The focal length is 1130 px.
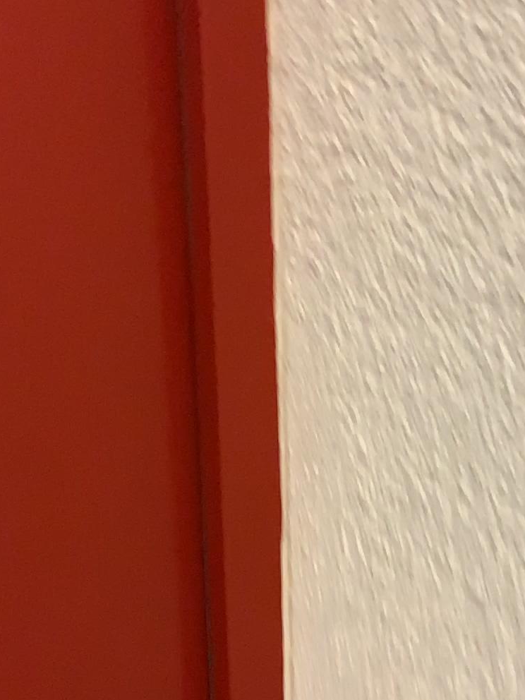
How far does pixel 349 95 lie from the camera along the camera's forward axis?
1.33 ft

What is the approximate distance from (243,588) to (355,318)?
14cm

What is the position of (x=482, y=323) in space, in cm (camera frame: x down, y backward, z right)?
(-1, -36, 7)

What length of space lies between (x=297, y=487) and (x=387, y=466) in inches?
2.8

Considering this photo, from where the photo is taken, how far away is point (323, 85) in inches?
16.6

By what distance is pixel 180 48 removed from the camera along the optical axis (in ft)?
1.41

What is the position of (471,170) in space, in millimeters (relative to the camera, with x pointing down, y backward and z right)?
(-56, -355, 65)

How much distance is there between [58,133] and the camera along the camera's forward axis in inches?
17.0

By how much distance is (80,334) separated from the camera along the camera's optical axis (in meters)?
0.45

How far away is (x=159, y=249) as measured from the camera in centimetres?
46

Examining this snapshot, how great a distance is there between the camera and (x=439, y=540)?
0.39 metres

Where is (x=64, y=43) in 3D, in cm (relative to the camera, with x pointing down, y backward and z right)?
(-11, -43, -7)

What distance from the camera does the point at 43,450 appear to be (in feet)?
1.46

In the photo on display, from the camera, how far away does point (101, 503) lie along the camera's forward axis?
462 mm
